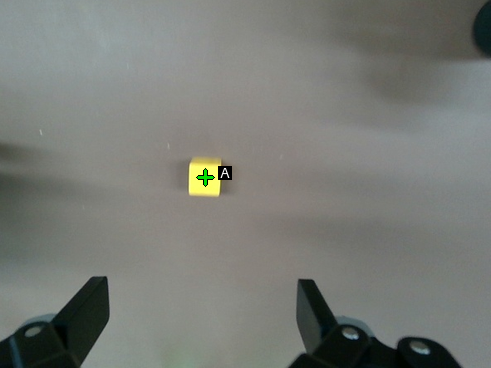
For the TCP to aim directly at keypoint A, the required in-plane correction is 0.020 meters left and 0.008 meters up.
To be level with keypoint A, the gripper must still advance 0.345 meters.
